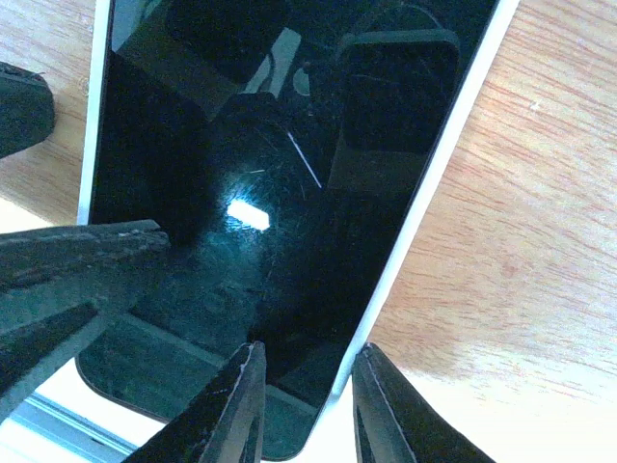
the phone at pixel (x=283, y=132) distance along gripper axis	1 cm
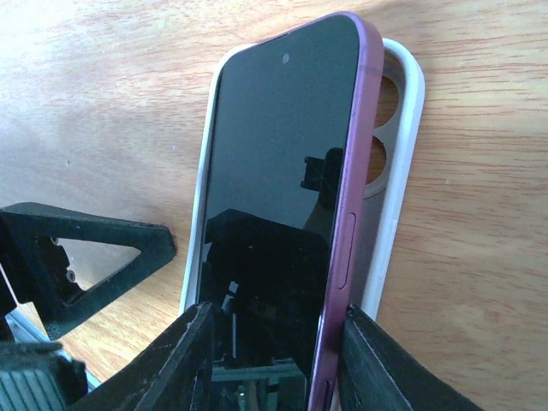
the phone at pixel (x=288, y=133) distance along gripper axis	3 cm
